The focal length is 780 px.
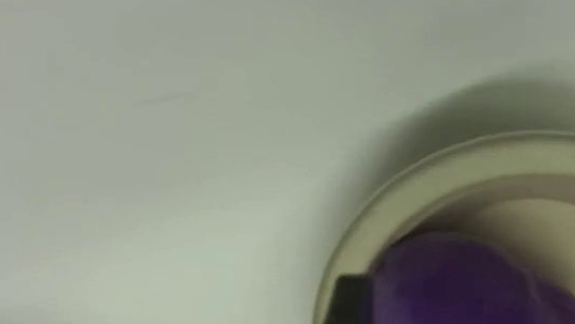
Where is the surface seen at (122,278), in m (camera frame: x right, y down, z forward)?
(-0.065, 0.047, 0.331)

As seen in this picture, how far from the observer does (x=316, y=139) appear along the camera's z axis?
293 mm

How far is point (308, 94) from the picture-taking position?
0.289 metres

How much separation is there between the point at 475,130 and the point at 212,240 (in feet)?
0.367

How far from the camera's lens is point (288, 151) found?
0.976ft

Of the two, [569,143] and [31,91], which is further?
[31,91]

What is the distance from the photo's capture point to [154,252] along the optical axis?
324mm

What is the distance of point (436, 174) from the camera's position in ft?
0.804

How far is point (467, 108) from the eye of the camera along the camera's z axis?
276mm

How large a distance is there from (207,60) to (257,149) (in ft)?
0.119

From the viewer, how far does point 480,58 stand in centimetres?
27.0

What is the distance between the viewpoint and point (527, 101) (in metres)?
0.269

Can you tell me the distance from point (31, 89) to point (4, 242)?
6.6 cm

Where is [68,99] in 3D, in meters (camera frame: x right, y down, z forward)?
(-0.079, -0.022, 0.312)

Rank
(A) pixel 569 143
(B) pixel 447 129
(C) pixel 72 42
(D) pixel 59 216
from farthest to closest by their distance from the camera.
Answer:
(D) pixel 59 216, (C) pixel 72 42, (B) pixel 447 129, (A) pixel 569 143

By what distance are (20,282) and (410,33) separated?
0.624 feet

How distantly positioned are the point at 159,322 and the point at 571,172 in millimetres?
182

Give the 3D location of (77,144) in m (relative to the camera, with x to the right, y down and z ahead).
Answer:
(-0.078, -0.006, 0.317)

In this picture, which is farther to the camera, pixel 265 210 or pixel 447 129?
pixel 265 210

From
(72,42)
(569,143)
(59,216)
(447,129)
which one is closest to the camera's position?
(569,143)

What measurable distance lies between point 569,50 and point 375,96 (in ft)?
0.230

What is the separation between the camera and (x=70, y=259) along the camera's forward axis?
0.334 meters

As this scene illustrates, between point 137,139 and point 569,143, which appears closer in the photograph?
point 569,143
